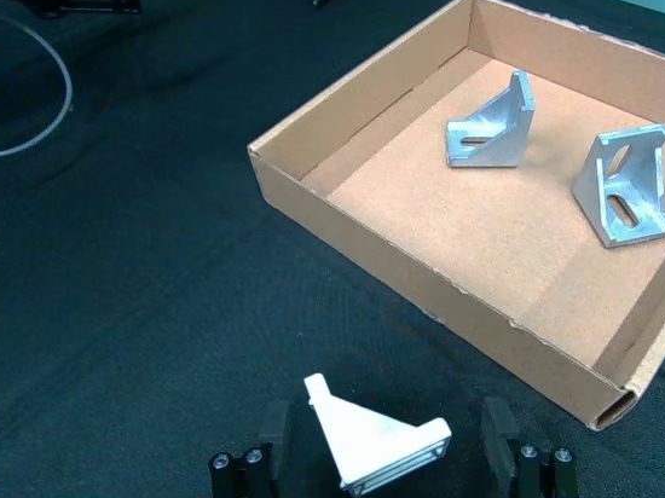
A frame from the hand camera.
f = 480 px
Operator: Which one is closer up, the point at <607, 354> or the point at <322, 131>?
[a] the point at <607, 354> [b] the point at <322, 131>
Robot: a
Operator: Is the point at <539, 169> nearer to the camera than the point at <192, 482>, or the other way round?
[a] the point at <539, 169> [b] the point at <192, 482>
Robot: b
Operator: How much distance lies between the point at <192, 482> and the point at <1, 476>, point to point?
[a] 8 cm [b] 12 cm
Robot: a
